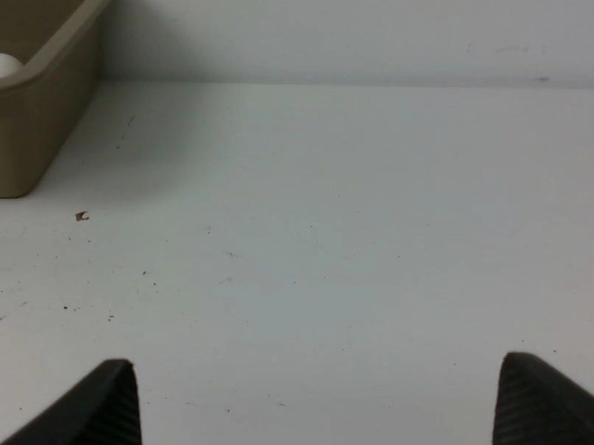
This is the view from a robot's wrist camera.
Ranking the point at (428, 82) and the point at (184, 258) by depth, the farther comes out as the point at (428, 82).
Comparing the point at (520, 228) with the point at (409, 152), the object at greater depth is the point at (409, 152).
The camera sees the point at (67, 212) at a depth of 16.5 inches.
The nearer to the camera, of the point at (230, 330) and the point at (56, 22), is the point at (230, 330).
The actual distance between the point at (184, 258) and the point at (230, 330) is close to 2.6 inches.
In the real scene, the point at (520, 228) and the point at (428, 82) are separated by 8.7 inches, point to point.
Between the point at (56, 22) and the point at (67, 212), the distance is 7.9 inches.
